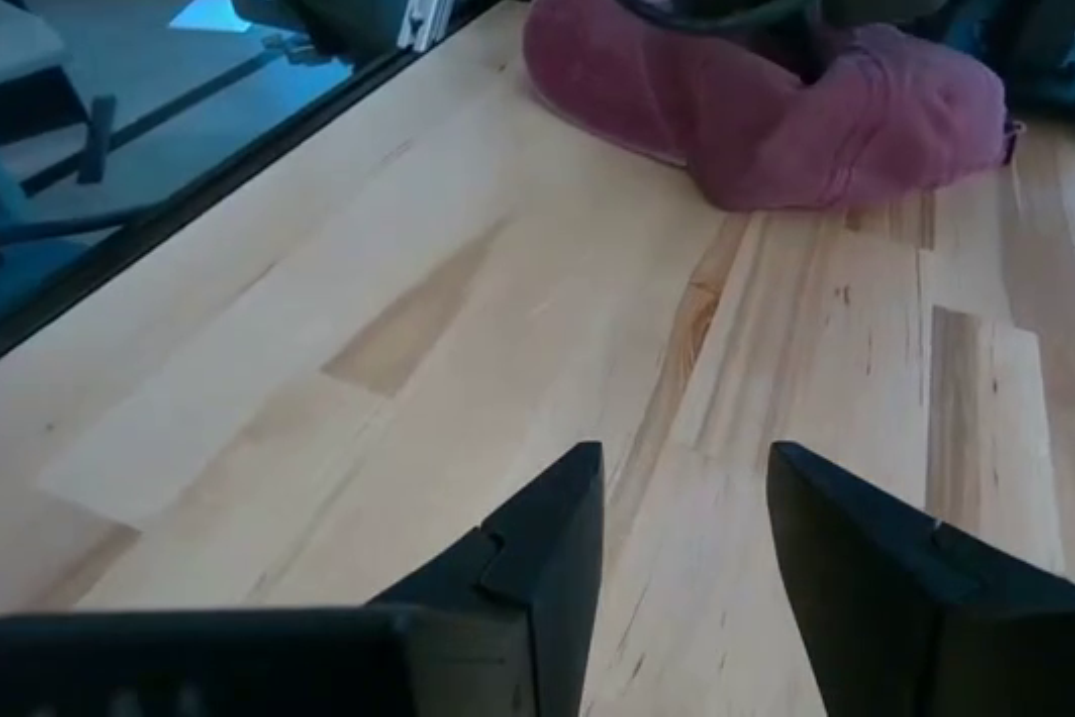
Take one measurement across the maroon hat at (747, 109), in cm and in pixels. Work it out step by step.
Real size ≈ 25.4 cm
Opposite edges: (534, 83), (1009, 142)
Size in pixels = √((1009 - 534)² + (142 - 83)²) = 479 px
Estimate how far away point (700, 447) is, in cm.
22.5
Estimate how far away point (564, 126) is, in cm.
36.3
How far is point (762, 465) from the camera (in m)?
0.22
